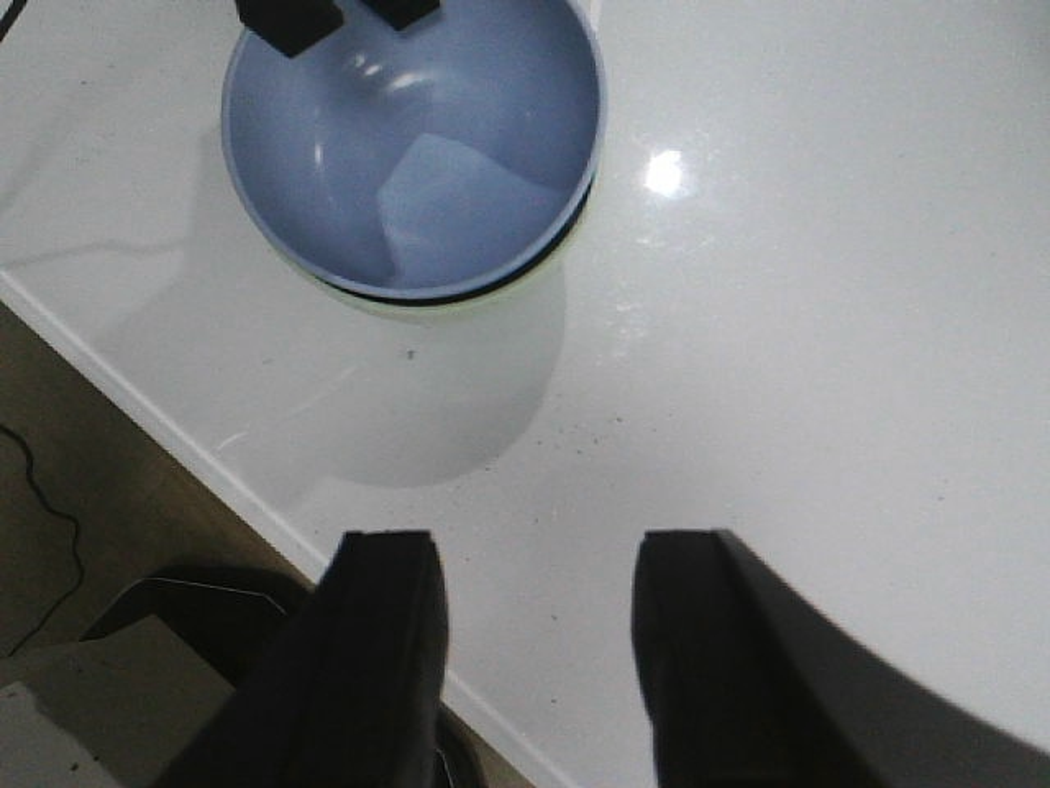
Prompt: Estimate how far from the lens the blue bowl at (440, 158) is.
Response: 35.1 cm

